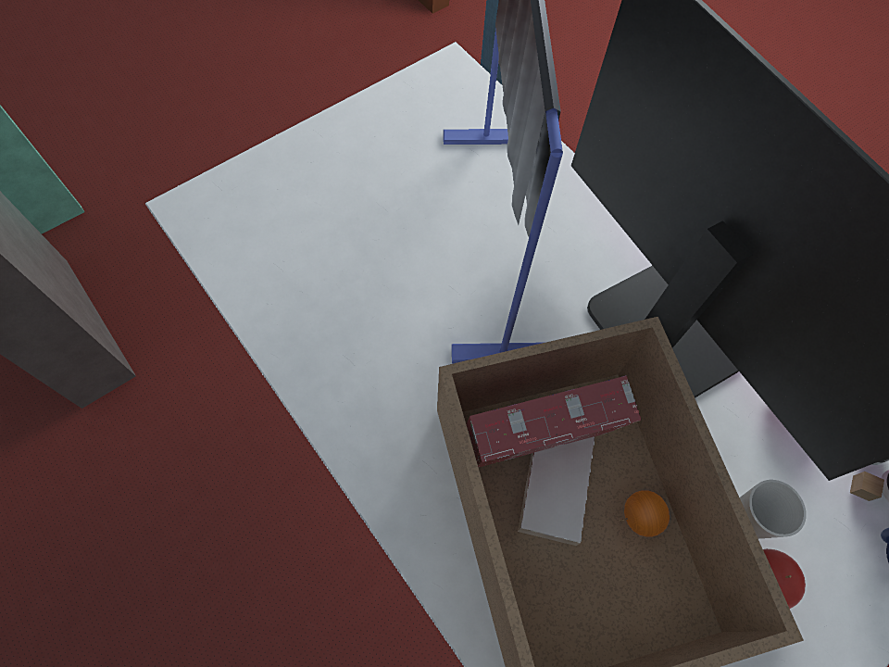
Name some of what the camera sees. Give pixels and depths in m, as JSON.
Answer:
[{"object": "cup", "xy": [774, 509], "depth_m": 0.853}, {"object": "box", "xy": [557, 492], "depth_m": 0.874}]

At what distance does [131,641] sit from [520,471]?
114.7 centimetres

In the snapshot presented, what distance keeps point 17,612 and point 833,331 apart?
70.29 inches

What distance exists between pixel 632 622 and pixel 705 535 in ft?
0.492

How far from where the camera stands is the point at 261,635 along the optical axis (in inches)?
59.14

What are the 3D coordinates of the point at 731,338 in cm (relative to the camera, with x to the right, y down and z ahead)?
(39.2, 0.7, 86.7)

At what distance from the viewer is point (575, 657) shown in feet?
2.673

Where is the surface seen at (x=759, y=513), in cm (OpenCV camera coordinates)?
(43.9, 25.1, 88.3)

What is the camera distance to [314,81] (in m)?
2.273

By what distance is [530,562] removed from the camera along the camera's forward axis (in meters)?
0.863

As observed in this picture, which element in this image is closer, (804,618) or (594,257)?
(804,618)

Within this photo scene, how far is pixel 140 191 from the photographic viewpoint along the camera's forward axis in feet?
6.714

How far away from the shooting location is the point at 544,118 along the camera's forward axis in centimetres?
67.5

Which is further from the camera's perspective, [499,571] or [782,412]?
[782,412]

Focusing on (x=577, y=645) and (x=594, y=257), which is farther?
(x=594, y=257)

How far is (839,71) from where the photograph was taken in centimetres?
236.7

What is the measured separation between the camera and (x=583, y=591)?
849 mm

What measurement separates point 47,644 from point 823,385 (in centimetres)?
169.3
